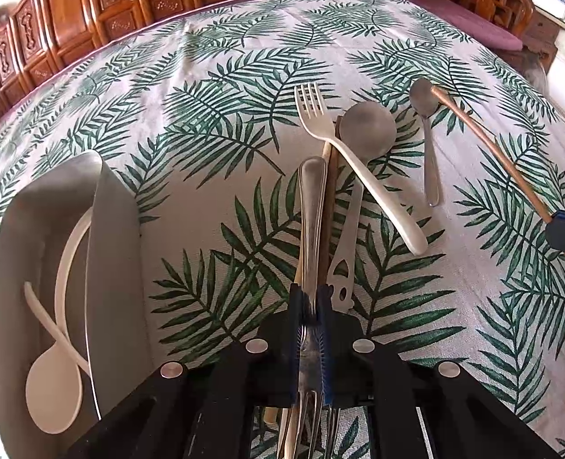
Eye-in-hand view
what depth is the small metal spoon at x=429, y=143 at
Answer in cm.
Approximately 19 cm.
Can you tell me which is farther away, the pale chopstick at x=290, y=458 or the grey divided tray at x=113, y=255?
It's the grey divided tray.
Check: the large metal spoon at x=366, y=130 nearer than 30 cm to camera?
yep
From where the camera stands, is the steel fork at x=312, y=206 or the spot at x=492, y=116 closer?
The steel fork at x=312, y=206, I think.
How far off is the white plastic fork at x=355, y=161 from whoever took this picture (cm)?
Depth: 17 cm.
